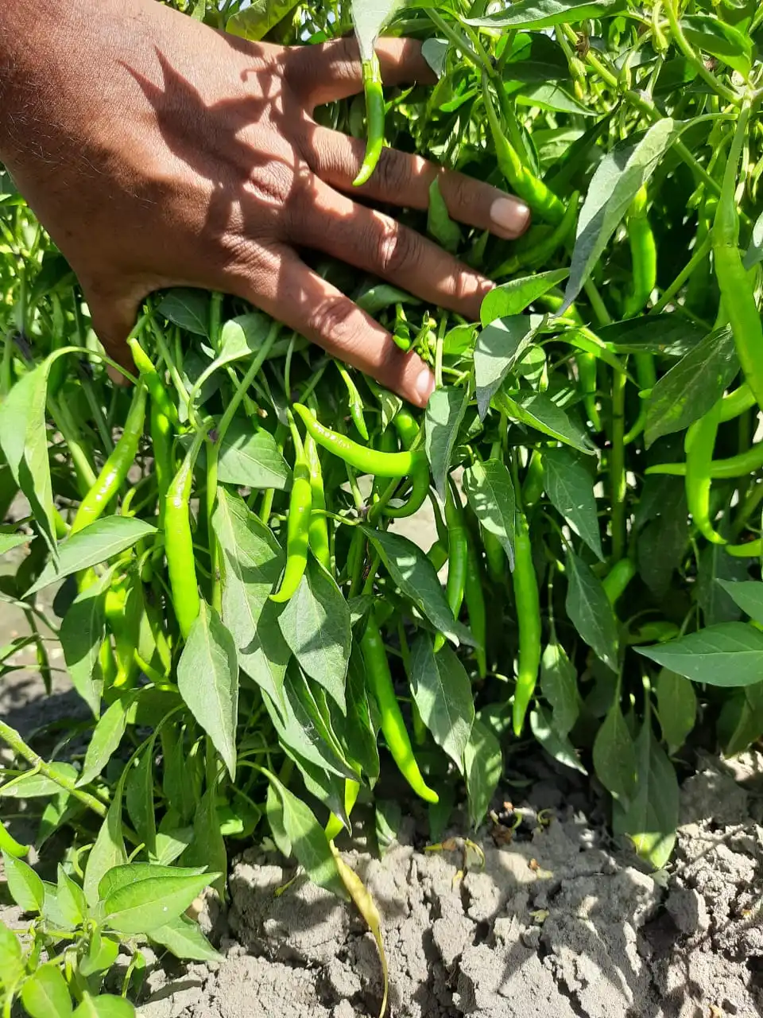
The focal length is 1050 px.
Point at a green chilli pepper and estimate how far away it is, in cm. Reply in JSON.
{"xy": [526, 622], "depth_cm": 48.3}
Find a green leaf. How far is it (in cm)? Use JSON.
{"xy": [250, 592], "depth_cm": 44.2}
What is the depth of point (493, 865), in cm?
54.2
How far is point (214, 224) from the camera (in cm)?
46.0
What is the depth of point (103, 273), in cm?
47.3
